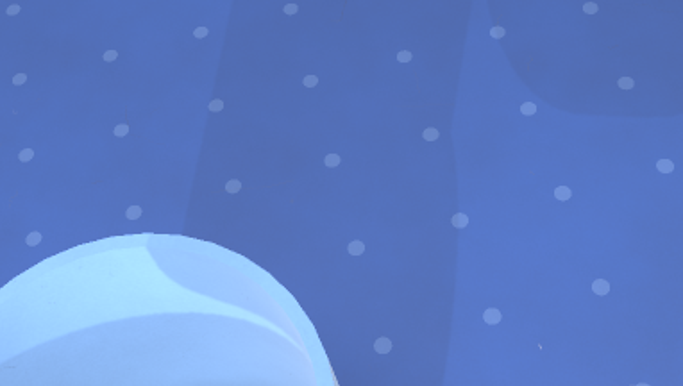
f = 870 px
distance camera to point (472, 385)	0.266 m
nearer item, point (190, 354) vs point (102, 152)	point (190, 354)
camera range to point (442, 118)	0.316 m
